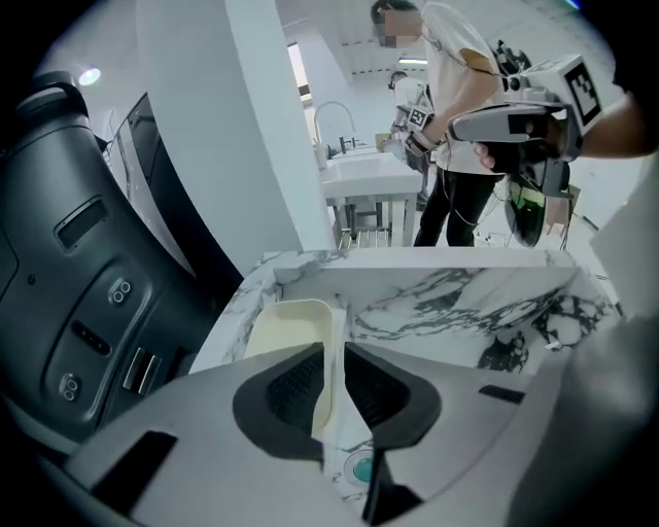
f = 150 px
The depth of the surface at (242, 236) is 308 millimetres.
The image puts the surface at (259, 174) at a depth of 204 millimetres.
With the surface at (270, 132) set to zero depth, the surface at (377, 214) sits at 1282 millimetres.
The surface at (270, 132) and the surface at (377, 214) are 1424 millimetres apart.
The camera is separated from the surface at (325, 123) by 3512 millimetres.
